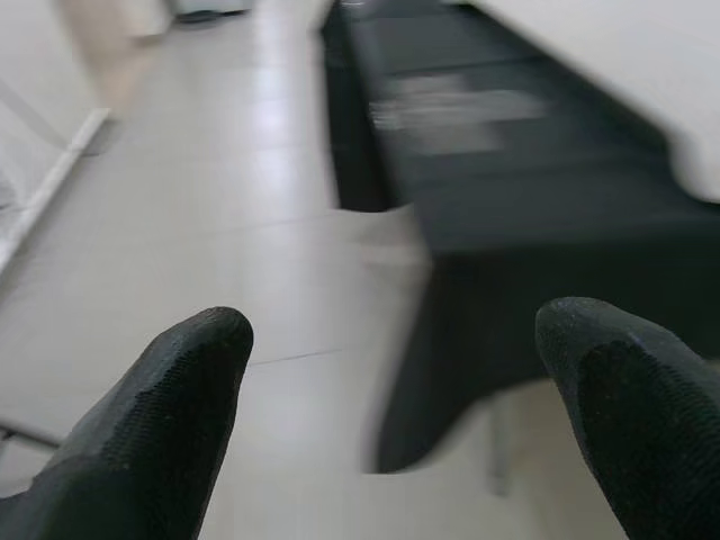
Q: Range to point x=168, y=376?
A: Approximately 2.8 in.
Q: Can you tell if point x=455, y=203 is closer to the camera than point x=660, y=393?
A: No.
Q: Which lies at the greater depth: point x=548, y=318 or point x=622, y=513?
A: Point x=548, y=318.
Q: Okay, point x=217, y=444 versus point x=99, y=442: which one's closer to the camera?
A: Point x=99, y=442.
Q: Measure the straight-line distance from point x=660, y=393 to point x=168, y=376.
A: Approximately 2.9 in.
